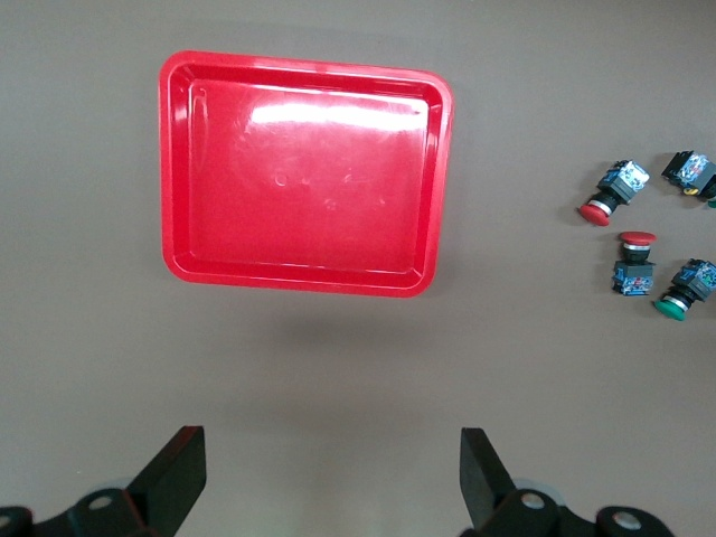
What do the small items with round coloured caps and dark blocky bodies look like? They look like push-button switches, the kind used on control panels.
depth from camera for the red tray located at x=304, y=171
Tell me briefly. It's 529 mm away.
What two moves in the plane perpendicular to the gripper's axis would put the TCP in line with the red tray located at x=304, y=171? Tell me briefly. Correction is 59 mm left and 154 mm up.
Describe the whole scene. A shallow, shiny red tray lies empty on a plain grey surface. To its right are four small push-button switches with red or green caps, and one is partly cut off at the edge. Two black gripper fingers reach in from the bottom of the view.
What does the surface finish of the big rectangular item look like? Smooth and glossy
